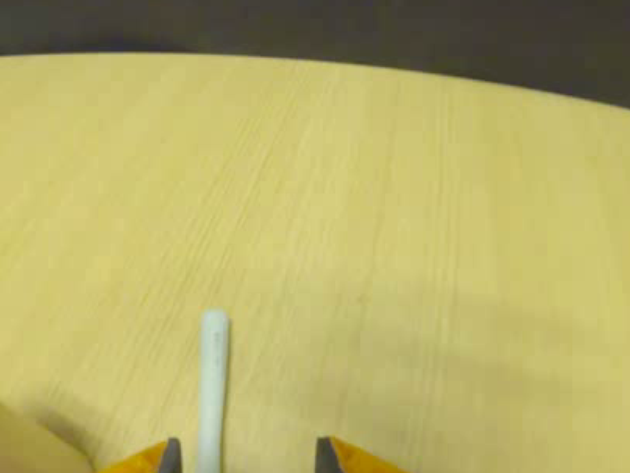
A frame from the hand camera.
**Question:** Distance of the toothbrush at (209, 437) from the lens?
[A] 8 inches
[B] 14 inches
**Answer:** [A] 8 inches

**Question:** Determine the distance from the toothbrush at (209, 437) to the spot at (361, 288).
[A] 4 inches
[B] 9 inches
**Answer:** [A] 4 inches

**Question:** Judging by depth only, is the spot at (357, 283) nearer to the viewer than the spot at (281, 136)?
[A] No
[B] Yes
**Answer:** [B] Yes

**Question:** The spot at (530, 419) and the spot at (361, 288): which one is nearer to the camera?
[A] the spot at (361, 288)
[B] the spot at (530, 419)
**Answer:** [B] the spot at (530, 419)

**Question:** Would the spot at (66, 436) be more than 20 inches from the camera in this shot?
[A] No
[B] Yes
**Answer:** [A] No

**Question:** How far are the spot at (63, 208) and the spot at (66, 436) from each other?
[A] 7 inches
[B] 3 inches
**Answer:** [A] 7 inches

